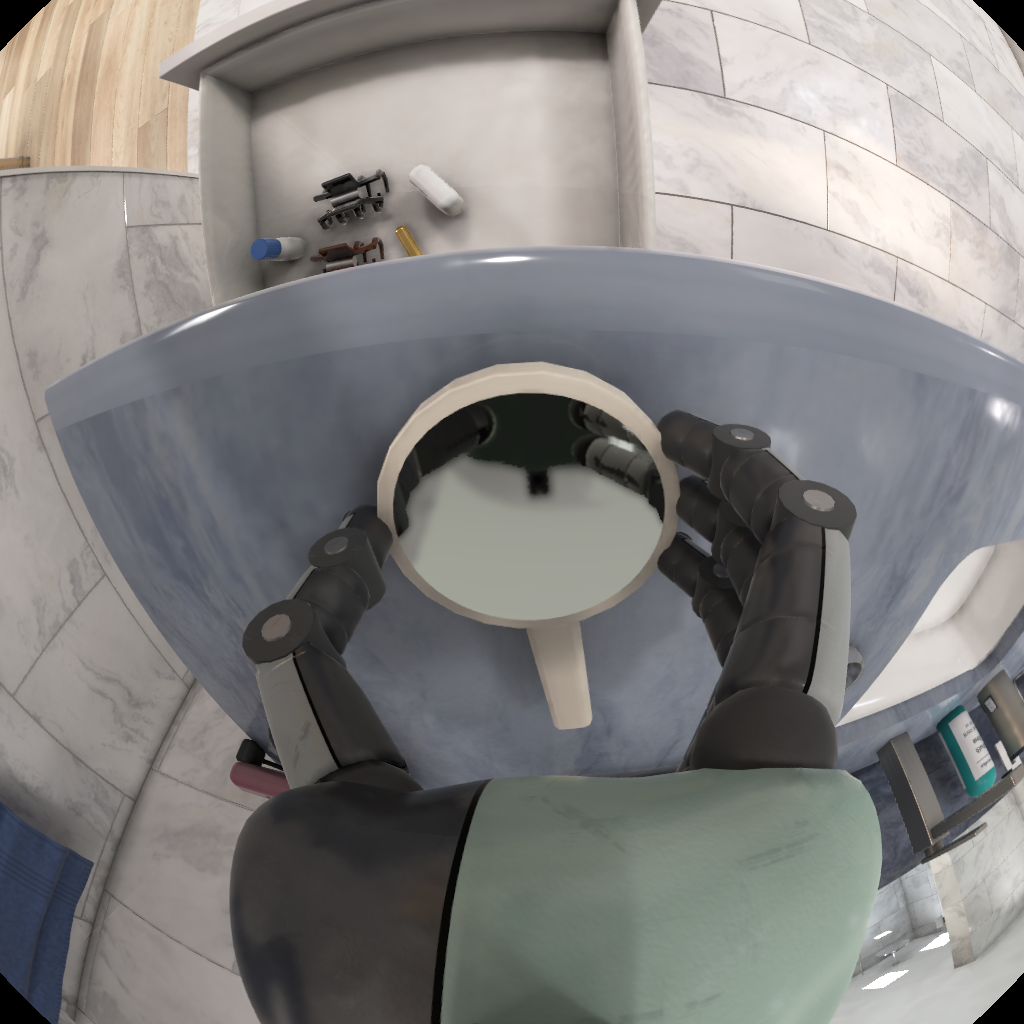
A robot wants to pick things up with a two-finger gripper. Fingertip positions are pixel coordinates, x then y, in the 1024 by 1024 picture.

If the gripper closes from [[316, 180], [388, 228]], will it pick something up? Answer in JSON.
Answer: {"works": true}

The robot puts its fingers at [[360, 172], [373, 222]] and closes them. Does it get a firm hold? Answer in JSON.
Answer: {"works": true}

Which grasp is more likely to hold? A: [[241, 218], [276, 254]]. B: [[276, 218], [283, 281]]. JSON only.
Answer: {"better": "B", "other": "finger_hits_object"}

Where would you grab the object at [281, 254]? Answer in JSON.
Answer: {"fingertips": [[276, 267], [285, 229]]}

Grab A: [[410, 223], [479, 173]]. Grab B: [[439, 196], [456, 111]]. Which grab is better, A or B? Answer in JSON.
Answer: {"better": "A", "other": "finger_hits_object"}

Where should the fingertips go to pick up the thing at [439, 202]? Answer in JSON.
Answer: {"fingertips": [[421, 210], [459, 176]]}

